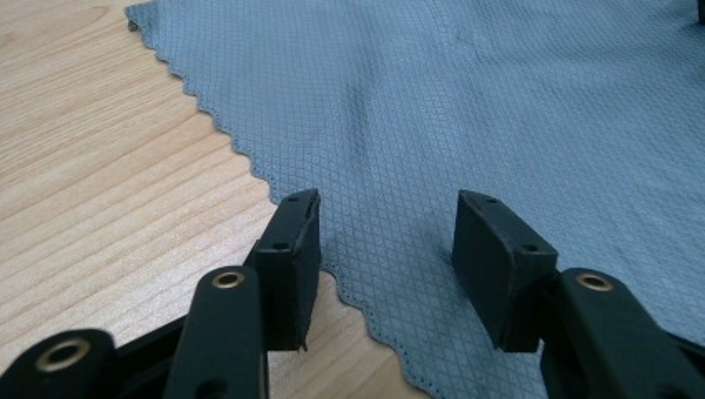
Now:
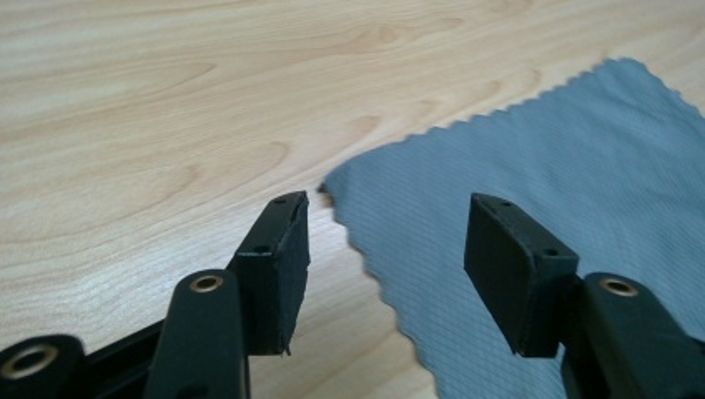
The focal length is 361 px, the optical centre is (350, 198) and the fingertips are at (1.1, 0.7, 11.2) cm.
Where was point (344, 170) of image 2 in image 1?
[152, 7]
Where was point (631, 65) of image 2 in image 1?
out of view
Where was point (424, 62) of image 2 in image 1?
out of view
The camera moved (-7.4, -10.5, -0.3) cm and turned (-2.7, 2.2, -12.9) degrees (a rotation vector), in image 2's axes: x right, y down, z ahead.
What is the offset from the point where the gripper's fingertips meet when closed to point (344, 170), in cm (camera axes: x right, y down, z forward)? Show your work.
Match in image 1: (152, 7)
Lens distortion: small
With the camera's turn undone = (152, 7) rotated by (2.7, -2.2, 12.9) degrees = (180, -63)
Disparity in y = -63 - 170 = -233 px
Pixels from centre = -63 - 198 = -261 px
Depth = (focal length · move down - pixels from centre · move ahead) / disparity = (361 · (-10.5) - (-261) · (-0.3)) / (-233) = (-3790.5 - 78.3) / (-233) = -3868.8 / (-233) = 16.6 cm
Right of the camera = (x - centre x) · depth / focal length = (344 - 350) · 16.6 / 361 = -0.3 cm
Down from the camera = (y - centre y) · depth / focal length = (170 - 198) · 16.6 / 361 = -1.3 cm
From the fingertips = (right, down, depth) - fingertips = (-0.3, -1.3, 16.6) - (1.1, 0.7, 11.2) = (-1.4, -2.0, 5.4) cm
Would the fingertips close on that exact spot? no
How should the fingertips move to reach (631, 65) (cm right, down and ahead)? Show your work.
Match in image 1: out of view, so can't triangulate
Depth by eye ≈ 24.1 cm
Right of the camera ≈ 18.9 cm
Down from the camera ≈ -9.0 cm
From the fingertips = (right, down, depth) - fingertips = (18.9, -9.0, 24.1) - (1.1, 0.7, 11.2) = (17.8, -9.7, 12.9) cm
Would the fingertips close on that exact spot? no
